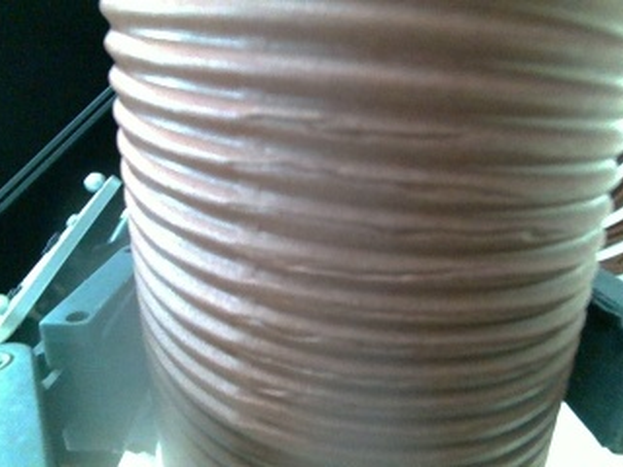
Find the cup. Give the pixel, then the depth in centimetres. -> 366,242, 4.9 centimeters
